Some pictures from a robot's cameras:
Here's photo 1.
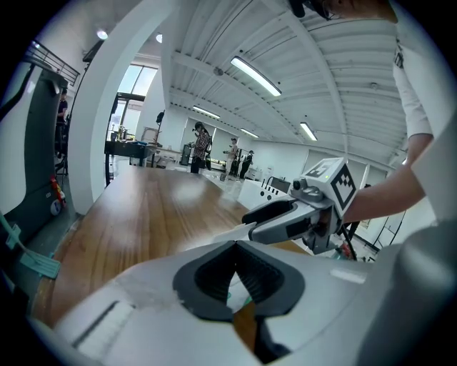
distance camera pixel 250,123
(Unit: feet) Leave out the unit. 14.2
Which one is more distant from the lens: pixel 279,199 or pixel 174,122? pixel 174,122
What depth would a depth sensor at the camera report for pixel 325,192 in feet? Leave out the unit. 0.4
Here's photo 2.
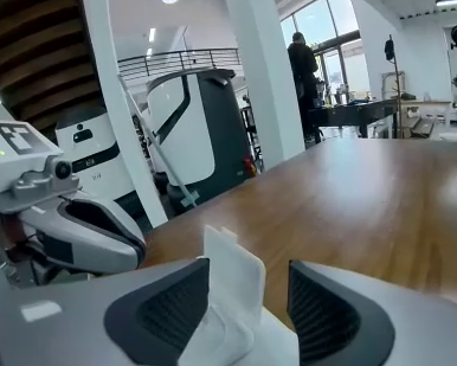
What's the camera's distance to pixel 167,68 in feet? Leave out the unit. 17.8
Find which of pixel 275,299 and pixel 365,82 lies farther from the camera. pixel 365,82
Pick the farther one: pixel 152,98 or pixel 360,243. pixel 152,98
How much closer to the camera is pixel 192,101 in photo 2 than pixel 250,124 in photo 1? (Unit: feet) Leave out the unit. 10.3
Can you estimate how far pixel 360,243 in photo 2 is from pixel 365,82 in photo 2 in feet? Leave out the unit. 21.4
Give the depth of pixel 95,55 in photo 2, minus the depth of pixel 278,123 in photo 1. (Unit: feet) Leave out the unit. -9.4
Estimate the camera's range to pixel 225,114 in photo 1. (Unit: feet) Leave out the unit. 12.9
